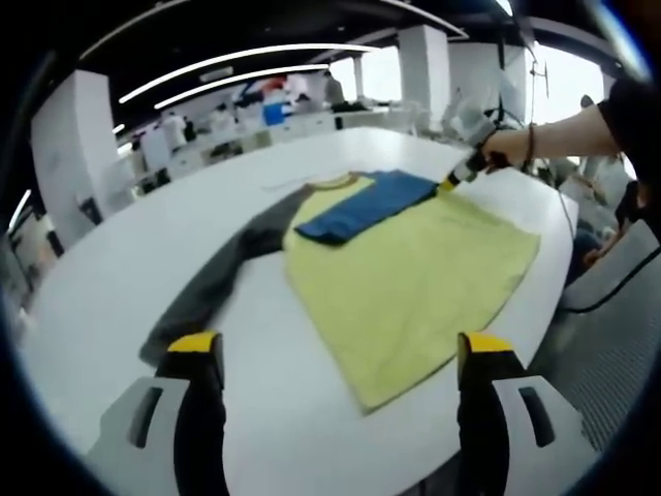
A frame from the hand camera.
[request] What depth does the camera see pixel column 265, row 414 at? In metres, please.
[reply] Approximately 0.135 metres.
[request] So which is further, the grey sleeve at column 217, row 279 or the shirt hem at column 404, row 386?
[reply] The grey sleeve sits farther back.
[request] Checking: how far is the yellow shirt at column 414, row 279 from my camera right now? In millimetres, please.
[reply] I'd estimate 244 millimetres.
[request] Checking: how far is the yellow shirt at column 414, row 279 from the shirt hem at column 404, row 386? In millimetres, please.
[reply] Close to 127 millimetres.
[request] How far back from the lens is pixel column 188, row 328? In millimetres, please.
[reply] That's 205 millimetres.
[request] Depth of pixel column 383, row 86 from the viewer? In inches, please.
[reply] Close to 172.4 inches.
